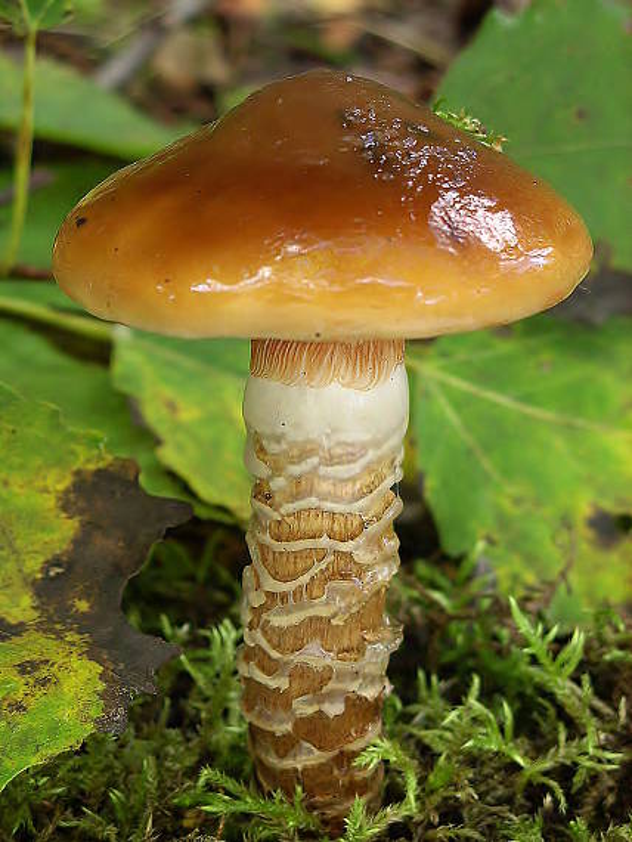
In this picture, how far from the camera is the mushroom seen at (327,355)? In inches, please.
Close to 8.8 inches.
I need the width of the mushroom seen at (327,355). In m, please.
0.075 meters or so.
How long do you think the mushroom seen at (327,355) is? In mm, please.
It comes to about 110 millimeters.
